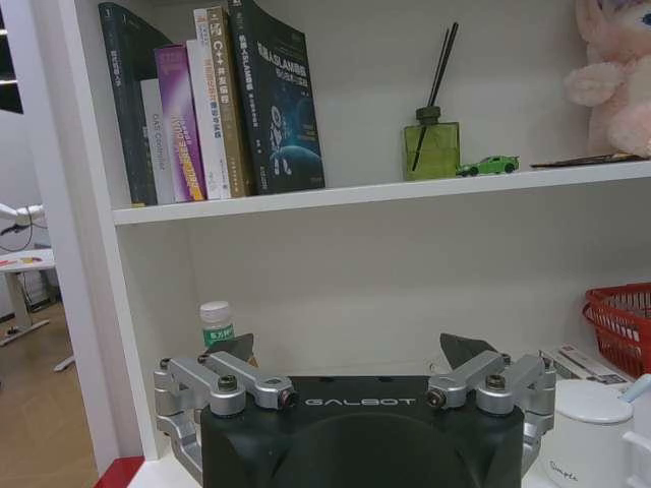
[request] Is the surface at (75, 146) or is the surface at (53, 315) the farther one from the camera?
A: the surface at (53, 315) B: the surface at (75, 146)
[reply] A
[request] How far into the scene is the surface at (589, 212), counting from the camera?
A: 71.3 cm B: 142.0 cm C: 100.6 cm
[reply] A
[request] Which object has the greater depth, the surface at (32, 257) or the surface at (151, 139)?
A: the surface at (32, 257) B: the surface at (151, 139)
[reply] A
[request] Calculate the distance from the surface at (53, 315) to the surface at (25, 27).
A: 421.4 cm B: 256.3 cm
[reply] A
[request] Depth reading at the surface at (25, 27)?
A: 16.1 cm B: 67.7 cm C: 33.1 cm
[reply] B
